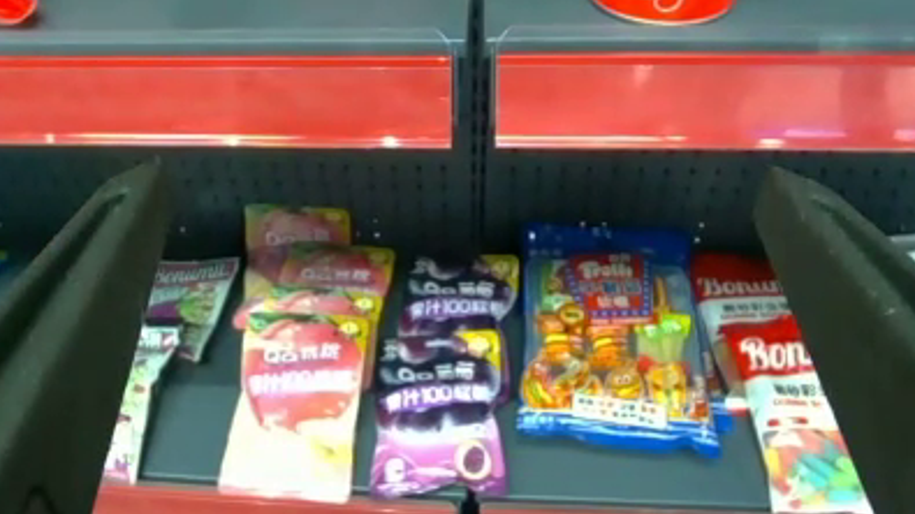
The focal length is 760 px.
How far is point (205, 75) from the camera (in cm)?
33.1
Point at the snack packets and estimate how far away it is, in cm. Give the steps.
Location: (436, 376)
Edge pixels: (377, 373), (509, 380)
Size in the image = √((509 - 377)² + (380 - 373)²) = 132 px
Physical size ≈ 11.8 cm
Depth = focal length · physical size / size in the image = 760 · 11.8 / 132 = 67.9 cm
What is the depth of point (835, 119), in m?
0.306
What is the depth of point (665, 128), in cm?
31.4
